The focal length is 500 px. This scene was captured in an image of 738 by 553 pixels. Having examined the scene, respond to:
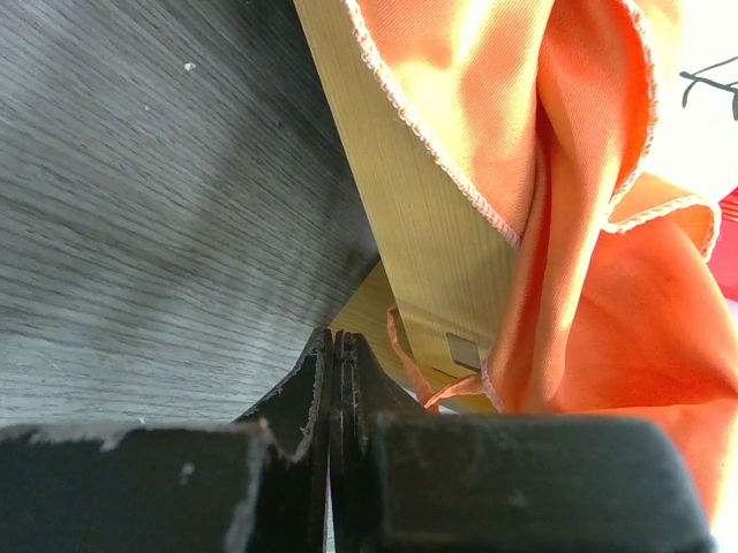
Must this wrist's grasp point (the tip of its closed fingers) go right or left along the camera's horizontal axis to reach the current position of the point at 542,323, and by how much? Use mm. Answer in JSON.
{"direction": "right", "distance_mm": 51}

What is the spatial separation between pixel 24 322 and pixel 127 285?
0.029 meters

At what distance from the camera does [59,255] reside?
12.7 centimetres

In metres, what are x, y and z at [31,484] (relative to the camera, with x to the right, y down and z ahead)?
(-0.021, 0.013, 0.030)

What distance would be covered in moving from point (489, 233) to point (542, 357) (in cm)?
3.4

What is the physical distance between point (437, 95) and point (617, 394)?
85mm

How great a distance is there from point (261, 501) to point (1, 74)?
119 mm

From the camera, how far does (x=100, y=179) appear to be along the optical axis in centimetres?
13.0

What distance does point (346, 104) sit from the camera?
0.123m

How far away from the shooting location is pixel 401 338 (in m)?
0.219

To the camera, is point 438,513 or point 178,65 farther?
point 178,65

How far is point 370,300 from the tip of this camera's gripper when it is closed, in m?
0.098

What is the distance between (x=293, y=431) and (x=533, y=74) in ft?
0.261

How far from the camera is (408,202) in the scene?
0.450 ft

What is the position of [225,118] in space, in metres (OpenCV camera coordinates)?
(-0.046, -0.051, 0.158)

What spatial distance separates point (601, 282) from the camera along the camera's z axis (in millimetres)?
132

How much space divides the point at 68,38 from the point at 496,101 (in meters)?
0.100

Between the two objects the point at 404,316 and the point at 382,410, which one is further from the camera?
the point at 404,316

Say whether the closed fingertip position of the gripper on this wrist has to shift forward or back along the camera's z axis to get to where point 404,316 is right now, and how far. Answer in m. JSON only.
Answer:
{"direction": "forward", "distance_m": 0.042}

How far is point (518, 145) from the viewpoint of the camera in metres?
0.107

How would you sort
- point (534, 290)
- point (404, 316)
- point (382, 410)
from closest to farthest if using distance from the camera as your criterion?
point (382, 410), point (534, 290), point (404, 316)

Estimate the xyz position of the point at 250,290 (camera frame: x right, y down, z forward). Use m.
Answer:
(-0.046, 0.006, 0.190)

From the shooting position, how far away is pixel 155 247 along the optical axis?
15.0 centimetres

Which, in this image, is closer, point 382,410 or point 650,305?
point 382,410

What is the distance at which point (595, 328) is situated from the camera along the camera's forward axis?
0.436ft

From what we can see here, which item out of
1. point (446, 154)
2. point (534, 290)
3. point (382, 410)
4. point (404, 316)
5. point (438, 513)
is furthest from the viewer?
point (404, 316)

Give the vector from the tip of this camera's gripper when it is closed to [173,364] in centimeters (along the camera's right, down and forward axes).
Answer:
(-5.9, 1.2, 2.0)
